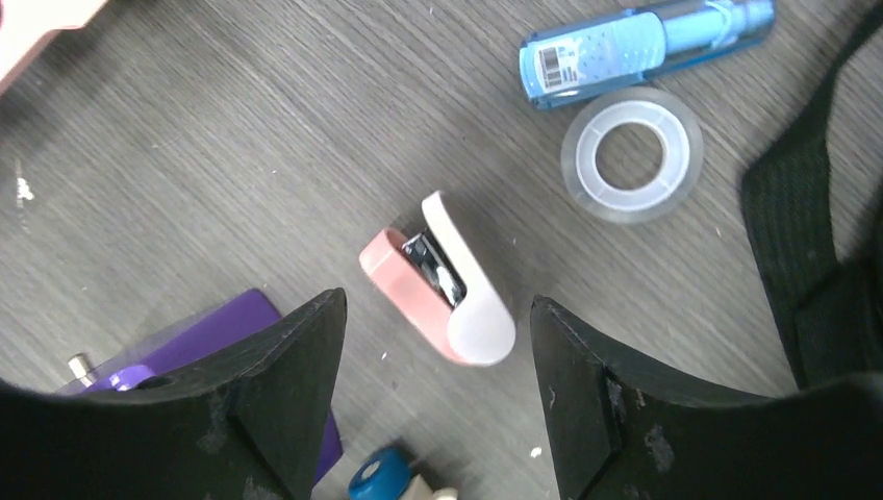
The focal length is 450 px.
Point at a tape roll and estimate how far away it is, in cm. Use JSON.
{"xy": [645, 106], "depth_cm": 16.3}
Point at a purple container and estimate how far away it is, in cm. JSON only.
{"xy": [216, 328], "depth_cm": 18.0}
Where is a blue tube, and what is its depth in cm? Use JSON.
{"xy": [608, 52], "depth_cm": 15.6}
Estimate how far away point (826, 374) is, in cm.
15.6
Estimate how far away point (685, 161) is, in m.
0.163
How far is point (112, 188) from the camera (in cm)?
21.3
